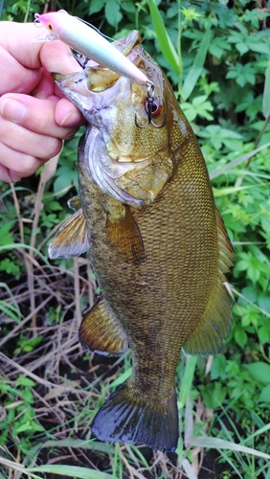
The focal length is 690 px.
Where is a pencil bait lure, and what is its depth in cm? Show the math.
Pixel: (89, 44)
Opposite edges: (35, 13), (152, 83)
Apparent size = √((152 − 35)² + (83 − 13)²) = 136 px
True size ≈ 8.8 cm
Distance from the camera = focal length × true size / apparent size = 690 × 8.8 / 136 = 44.6 cm
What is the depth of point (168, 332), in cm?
63.4
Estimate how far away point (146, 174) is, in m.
0.54
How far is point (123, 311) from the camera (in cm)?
61.3
